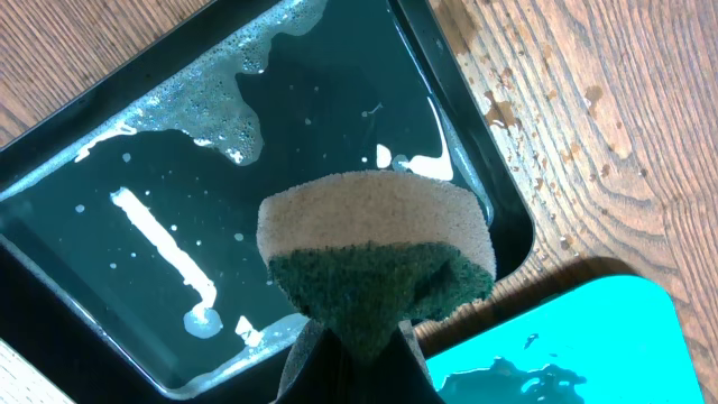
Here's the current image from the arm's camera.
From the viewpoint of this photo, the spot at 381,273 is 7 cm away.
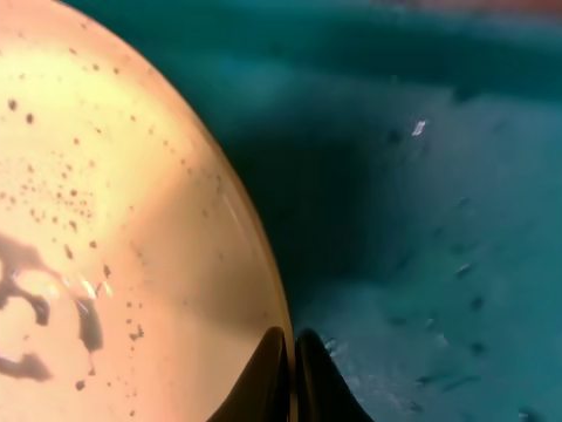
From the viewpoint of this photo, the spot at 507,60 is 9 cm away.
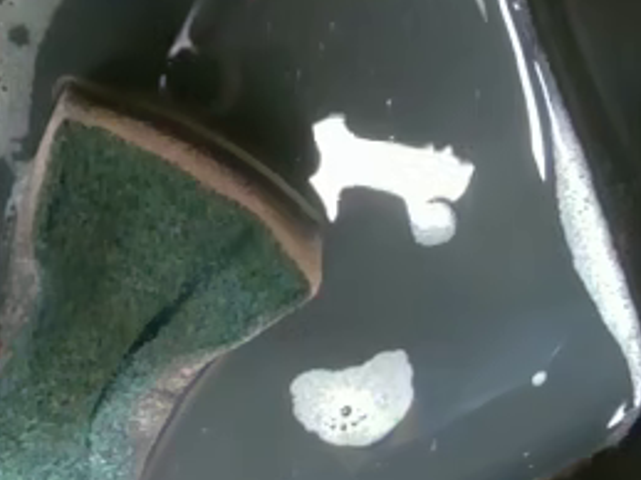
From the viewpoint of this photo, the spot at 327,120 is 15 cm away.
